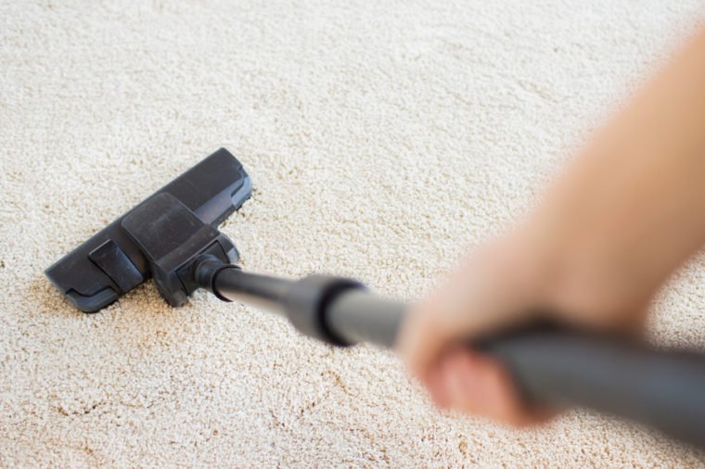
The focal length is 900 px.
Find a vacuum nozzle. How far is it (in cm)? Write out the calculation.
Location: (157, 237)
Edges: (68, 298), (248, 178)
Apparent size = sqrt((248 - 68)^2 + (298 - 178)^2) = 216 px
Real size ≈ 26.0 cm
Distance = focal length * real size / apparent size = 900 * 26.0 / 216 = 108.3 cm
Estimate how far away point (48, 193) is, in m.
1.220
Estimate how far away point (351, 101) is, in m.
1.350
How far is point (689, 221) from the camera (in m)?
0.640
